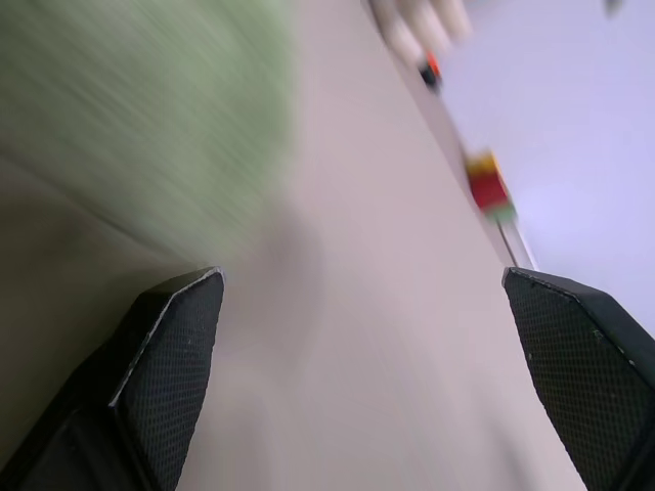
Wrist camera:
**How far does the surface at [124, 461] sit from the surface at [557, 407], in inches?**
The estimated distance from the surface at [124, 461] to the surface at [557, 407] is 3.0 inches.

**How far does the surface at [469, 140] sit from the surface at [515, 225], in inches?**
The estimated distance from the surface at [469, 140] to the surface at [515, 225] is 6.3 inches.

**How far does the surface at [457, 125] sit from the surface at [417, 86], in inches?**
The estimated distance from the surface at [457, 125] to the surface at [417, 86] is 7.0 inches.

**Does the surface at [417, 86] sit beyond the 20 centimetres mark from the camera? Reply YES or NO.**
YES

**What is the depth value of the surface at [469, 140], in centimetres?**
Looking through the camera, the surface at [469, 140] is about 65.0 centimetres away.

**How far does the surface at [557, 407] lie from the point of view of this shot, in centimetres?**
The surface at [557, 407] sits 7.7 centimetres from the camera.

